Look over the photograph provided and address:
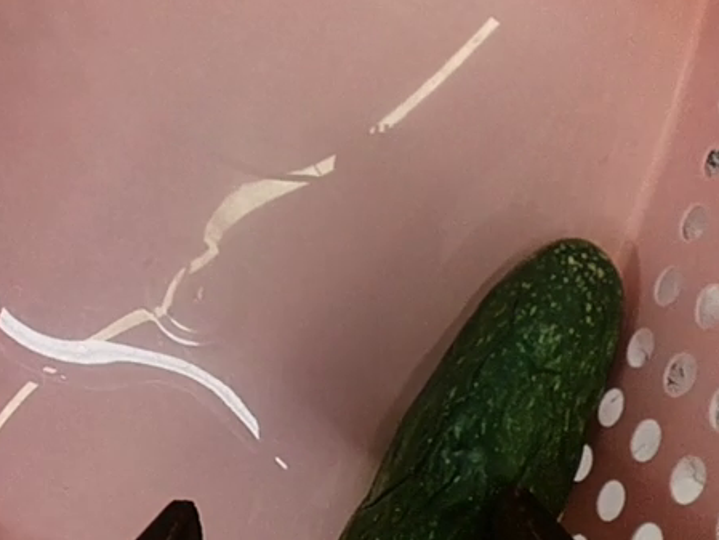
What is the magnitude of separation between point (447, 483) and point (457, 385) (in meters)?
0.020

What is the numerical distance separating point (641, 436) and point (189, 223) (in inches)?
4.24

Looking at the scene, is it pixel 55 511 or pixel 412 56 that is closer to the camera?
pixel 412 56

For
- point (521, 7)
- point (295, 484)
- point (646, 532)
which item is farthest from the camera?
point (295, 484)

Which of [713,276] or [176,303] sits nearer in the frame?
[713,276]

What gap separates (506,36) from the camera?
0.115 metres

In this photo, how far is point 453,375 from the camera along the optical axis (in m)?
0.109

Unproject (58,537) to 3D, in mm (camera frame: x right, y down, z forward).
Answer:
(-92, 84, 140)

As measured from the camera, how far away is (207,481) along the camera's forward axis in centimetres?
13.6

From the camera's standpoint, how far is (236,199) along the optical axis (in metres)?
0.122

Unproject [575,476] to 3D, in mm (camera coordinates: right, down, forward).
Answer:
(47, 45, 108)

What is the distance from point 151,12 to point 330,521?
0.447 ft

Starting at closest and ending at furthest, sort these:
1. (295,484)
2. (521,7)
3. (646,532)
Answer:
(646,532), (521,7), (295,484)

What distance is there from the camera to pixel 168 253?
0.407 ft

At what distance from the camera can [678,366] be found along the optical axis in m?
0.095

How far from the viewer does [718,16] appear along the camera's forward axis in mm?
111

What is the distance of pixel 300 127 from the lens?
0.119m

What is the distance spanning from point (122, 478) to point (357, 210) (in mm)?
97

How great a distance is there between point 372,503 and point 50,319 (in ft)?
0.300

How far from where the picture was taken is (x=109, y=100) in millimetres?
117

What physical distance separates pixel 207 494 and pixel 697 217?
13.8 centimetres

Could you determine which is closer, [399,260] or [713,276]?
[713,276]

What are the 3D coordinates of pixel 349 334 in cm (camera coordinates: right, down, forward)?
(-0.2, 1.5, 12.8)
